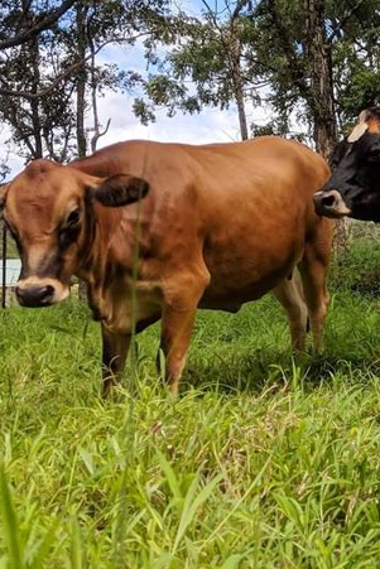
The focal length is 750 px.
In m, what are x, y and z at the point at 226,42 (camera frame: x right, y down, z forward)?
(0.72, -4.77, 14.39)

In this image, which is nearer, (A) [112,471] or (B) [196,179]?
(A) [112,471]

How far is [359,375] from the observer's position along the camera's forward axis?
429 cm

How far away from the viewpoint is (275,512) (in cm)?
235

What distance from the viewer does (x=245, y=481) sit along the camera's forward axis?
8.06 ft

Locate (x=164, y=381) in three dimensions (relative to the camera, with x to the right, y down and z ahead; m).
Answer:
(-0.12, 0.47, 3.68)

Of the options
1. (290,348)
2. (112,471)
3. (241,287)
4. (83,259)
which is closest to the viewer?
(112,471)

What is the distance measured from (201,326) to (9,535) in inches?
247

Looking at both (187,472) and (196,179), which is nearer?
(187,472)

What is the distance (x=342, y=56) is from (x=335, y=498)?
18.6 metres

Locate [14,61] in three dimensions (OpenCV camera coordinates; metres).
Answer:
(-3.13, -3.98, 13.03)

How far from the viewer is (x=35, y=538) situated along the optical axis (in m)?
1.78

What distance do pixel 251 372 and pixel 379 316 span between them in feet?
10.6

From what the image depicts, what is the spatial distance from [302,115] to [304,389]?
12.6 meters

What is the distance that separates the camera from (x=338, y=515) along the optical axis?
8.10ft

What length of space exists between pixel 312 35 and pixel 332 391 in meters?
6.92

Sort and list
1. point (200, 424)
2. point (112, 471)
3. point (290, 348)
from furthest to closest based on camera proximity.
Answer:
point (290, 348) > point (200, 424) > point (112, 471)

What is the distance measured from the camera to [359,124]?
4.68 meters

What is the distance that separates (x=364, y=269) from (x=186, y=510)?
29.0ft

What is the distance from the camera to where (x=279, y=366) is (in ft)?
13.6

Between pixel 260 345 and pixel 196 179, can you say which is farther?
pixel 260 345

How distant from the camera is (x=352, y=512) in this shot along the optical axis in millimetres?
2397

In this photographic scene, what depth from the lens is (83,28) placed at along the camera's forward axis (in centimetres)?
1201
